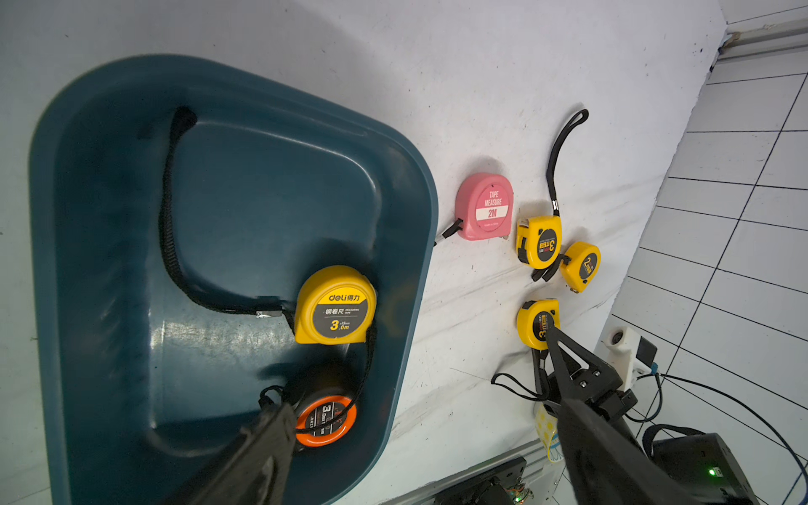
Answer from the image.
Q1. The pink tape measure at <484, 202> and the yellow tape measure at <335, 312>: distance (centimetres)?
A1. 15.6 centimetres

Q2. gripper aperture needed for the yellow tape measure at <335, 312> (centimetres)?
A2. About 5.6 centimetres.

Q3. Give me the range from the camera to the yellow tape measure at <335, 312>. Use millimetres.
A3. I'd estimate 201 millimetres.

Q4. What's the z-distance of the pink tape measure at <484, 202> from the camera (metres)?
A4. Around 0.257 metres.

